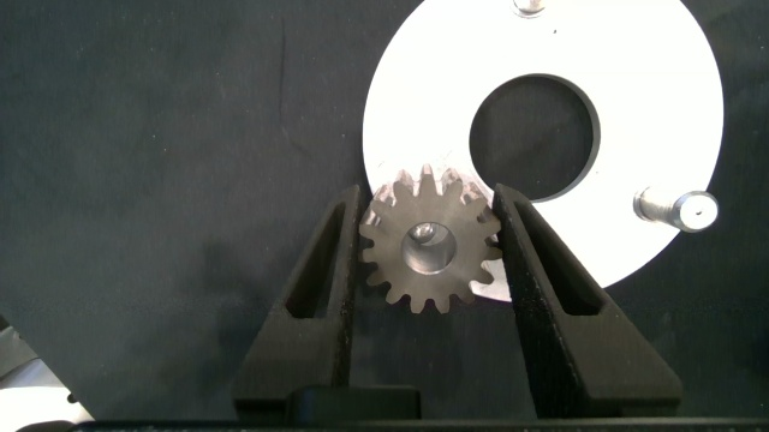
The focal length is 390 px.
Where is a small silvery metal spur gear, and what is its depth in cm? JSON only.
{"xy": [429, 253], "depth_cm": 11.7}
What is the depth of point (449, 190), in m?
0.106
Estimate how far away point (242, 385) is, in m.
0.065
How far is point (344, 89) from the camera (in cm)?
16.3
